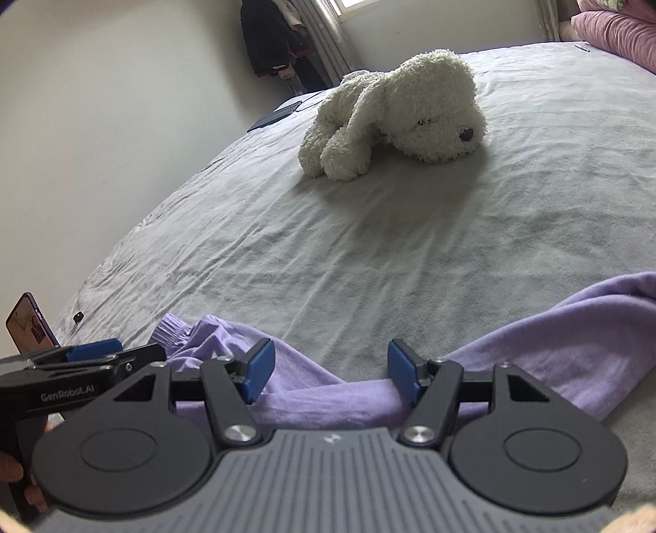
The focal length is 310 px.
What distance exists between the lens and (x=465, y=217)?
0.711 ft

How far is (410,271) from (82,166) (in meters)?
1.689

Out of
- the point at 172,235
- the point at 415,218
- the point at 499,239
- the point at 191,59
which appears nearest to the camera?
the point at 499,239

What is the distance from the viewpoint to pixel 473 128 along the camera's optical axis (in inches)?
10.99

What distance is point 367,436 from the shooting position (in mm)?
56

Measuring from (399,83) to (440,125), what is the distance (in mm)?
62

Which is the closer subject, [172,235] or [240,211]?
[240,211]

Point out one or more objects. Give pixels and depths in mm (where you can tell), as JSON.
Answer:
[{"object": "stuffed dog", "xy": [393, 110], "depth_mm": 283}, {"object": "phone", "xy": [30, 323]}]

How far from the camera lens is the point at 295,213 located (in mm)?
348

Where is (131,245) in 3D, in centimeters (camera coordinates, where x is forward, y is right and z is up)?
(71.6, -54.9, 7.6)

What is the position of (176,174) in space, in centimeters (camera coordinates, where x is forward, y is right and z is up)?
(158.9, -91.0, 58.7)

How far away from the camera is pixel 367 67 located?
6.440 ft

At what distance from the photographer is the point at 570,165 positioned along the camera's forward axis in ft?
0.652

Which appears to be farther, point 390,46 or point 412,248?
point 390,46

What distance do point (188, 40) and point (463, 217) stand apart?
224.3cm

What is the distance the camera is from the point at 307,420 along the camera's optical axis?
121mm

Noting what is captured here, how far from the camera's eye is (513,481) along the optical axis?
3.8cm

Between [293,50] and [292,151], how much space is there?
1848 mm
